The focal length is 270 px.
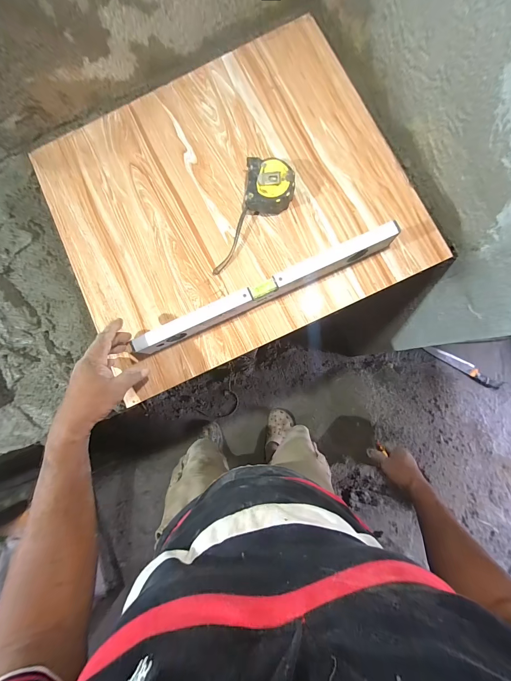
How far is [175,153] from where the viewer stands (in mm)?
509

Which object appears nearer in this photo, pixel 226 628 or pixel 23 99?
pixel 226 628

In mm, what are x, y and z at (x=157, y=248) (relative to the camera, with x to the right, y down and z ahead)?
(-176, -165, 495)

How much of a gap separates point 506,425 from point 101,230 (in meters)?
1.743

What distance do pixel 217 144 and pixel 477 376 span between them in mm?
1455

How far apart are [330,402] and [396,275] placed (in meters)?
0.942

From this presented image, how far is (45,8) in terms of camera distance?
1.291 ft

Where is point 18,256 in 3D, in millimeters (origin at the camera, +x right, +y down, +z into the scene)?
(-460, -163, 535)

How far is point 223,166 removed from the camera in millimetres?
500

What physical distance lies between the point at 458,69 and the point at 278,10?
0.394m

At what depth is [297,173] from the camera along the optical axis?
1.588ft

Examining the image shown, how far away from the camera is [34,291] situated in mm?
540

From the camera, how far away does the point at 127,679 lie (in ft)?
0.537

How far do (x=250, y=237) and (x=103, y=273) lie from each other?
271 millimetres

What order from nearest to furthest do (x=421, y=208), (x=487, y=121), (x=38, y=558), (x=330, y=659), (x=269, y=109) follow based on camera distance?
(x=330, y=659), (x=38, y=558), (x=487, y=121), (x=421, y=208), (x=269, y=109)

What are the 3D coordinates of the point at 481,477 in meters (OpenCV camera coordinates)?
(1.029, 0.625, 1.253)

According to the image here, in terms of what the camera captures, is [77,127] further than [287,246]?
Yes

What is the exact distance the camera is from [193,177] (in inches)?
19.70

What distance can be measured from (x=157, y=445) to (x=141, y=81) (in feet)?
4.521

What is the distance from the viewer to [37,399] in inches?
20.45

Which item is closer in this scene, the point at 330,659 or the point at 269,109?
the point at 330,659

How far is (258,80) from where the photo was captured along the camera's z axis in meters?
0.516

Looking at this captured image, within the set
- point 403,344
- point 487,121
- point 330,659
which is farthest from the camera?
point 403,344
